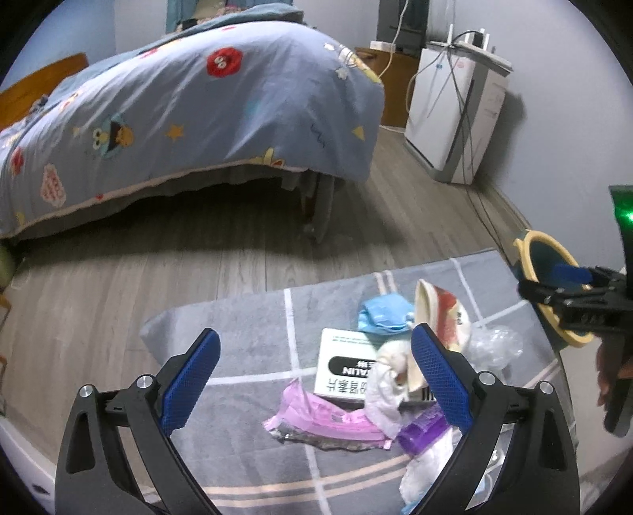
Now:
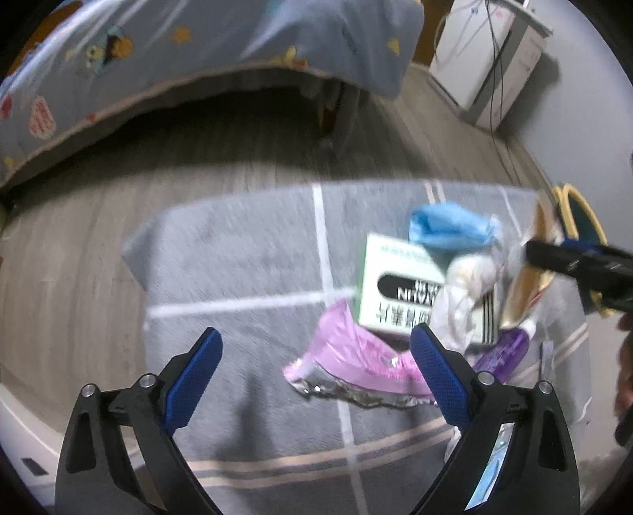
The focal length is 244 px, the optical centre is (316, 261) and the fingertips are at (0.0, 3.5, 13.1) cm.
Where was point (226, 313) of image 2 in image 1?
[224, 386]
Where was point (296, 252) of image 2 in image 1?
[273, 343]
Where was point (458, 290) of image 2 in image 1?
[383, 367]
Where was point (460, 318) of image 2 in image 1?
[385, 386]
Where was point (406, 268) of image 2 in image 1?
[350, 352]
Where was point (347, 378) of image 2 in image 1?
[306, 428]
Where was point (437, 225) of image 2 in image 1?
[375, 316]
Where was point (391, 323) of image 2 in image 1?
[338, 391]
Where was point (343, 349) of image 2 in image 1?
[298, 410]
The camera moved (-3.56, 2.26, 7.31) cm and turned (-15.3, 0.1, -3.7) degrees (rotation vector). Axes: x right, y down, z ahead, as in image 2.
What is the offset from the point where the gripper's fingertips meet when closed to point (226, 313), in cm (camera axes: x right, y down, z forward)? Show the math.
Same point in image 1: (224, 386)
Lens distortion: too large to triangulate
Depth by eye ≈ 16.1 cm
Right of the camera ≈ -6.4 cm
Down from the camera ≈ 3.7 cm
Offset = (right, down, depth) - fingertips = (-6.4, 3.7, 16.1) - (0.0, 3.5, 13.1) = (-6.4, 0.2, 3.0) cm
Would the fingertips close on that exact spot? no
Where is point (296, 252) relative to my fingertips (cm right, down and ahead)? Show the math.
Same point in image 1: (273, 343)
Lens distortion: too large to triangulate
Depth by eye ≈ 18.5 cm
Right of the camera = (x - centre x) · depth / focal length = (296 - 316) · 18.5 / 244 = -1.5 cm
Down from the camera = (y - centre y) · depth / focal length = (252 - 261) · 18.5 / 244 = -0.7 cm
Offset = (right, down, depth) - fingertips = (-1.5, -0.7, 18.5) - (0.0, 3.5, 13.1) = (-1.5, -4.2, 5.4) cm
Would the fingertips close on that exact spot? no
